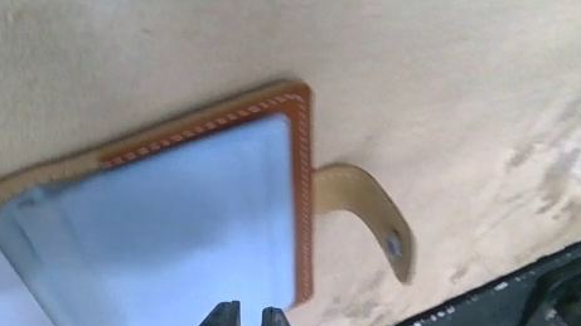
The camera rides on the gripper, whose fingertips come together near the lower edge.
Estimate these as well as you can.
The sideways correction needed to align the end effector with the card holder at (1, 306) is 6.4 cm left.
